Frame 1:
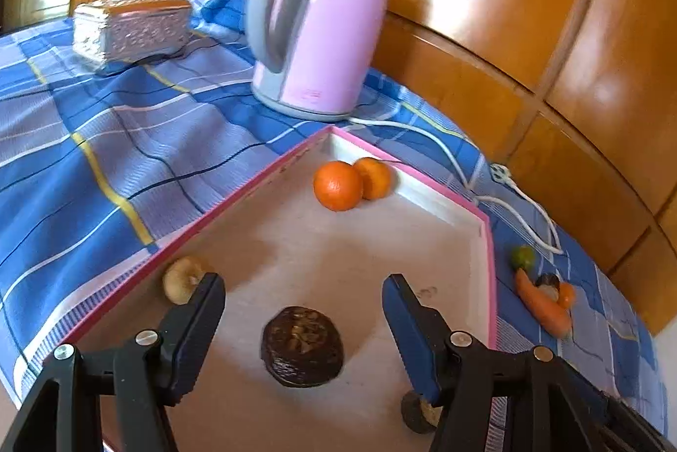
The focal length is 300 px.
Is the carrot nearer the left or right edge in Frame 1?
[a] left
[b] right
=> b
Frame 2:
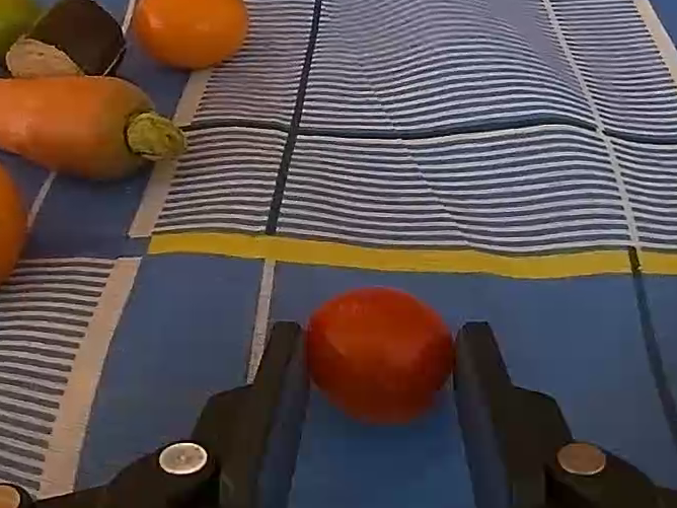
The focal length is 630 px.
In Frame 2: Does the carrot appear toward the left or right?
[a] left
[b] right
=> a
